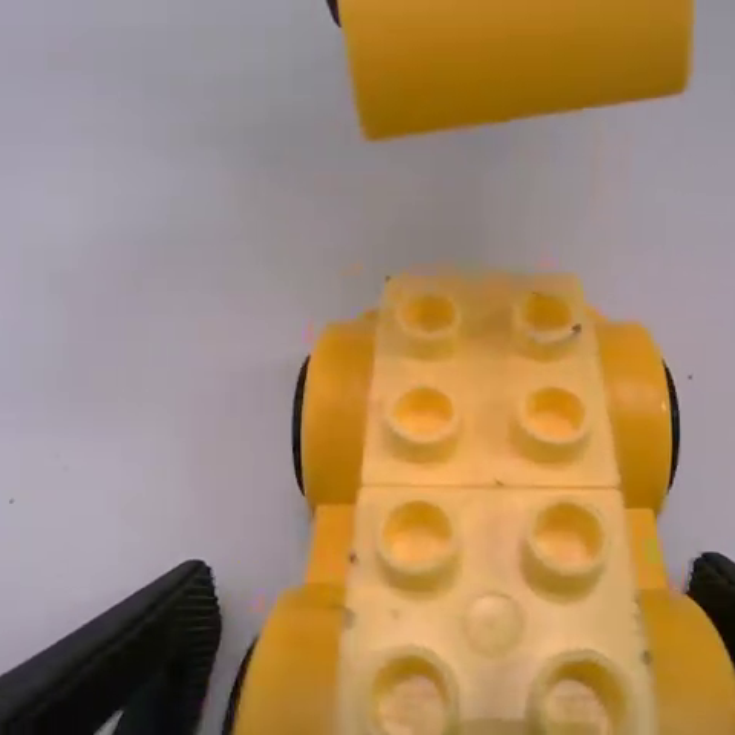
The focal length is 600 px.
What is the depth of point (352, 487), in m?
0.088
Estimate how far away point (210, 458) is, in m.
0.118
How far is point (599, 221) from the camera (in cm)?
16.2
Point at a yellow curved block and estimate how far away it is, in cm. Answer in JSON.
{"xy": [636, 383], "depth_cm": 8.5}
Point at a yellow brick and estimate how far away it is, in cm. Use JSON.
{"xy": [495, 623], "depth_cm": 6.1}
